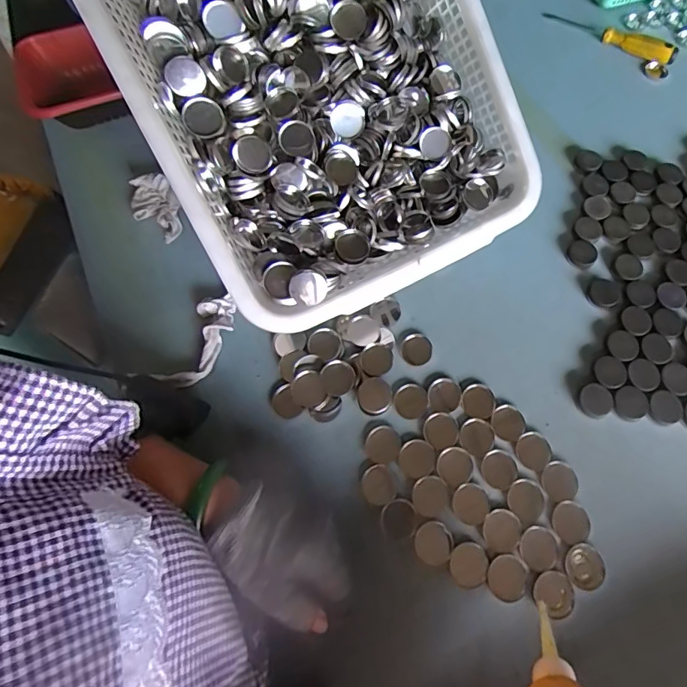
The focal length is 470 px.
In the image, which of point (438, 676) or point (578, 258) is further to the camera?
point (578, 258)

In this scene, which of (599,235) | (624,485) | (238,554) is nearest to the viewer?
(238,554)

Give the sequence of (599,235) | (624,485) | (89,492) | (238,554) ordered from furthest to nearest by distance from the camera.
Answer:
(599,235), (624,485), (238,554), (89,492)

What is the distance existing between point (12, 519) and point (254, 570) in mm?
191

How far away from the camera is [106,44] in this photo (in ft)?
1.28

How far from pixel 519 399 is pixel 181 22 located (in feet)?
1.66

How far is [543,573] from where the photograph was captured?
43.1 centimetres

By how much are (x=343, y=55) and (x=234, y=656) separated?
499 millimetres

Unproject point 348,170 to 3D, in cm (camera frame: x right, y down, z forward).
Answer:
(0.8, -18.6, 48.0)

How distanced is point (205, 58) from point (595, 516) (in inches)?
22.27

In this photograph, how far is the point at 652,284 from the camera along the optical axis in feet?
1.58

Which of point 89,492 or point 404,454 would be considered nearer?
point 89,492

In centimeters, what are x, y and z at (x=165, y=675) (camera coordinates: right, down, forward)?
(-7.9, 15.4, 27.5)

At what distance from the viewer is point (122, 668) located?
255 mm

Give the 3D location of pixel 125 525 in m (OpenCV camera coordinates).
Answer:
(-0.107, 0.089, 0.286)

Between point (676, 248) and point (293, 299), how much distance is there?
444mm

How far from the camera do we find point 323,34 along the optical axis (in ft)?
1.47

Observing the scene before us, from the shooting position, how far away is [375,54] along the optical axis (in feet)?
1.46

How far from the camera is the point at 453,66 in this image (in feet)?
1.50

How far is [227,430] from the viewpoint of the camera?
0.51 m

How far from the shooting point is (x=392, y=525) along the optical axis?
45.8 centimetres

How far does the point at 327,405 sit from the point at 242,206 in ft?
0.70

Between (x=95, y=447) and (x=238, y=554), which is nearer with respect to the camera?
(x=95, y=447)
